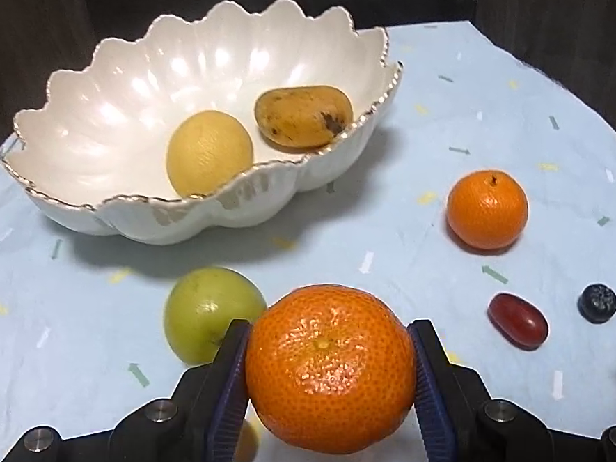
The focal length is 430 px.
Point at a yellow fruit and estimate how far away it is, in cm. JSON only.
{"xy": [209, 152], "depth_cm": 22.9}
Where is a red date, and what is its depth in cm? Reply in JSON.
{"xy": [522, 325], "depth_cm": 18.2}
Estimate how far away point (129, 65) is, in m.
0.340
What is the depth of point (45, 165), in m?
0.249
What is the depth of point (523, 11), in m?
0.486
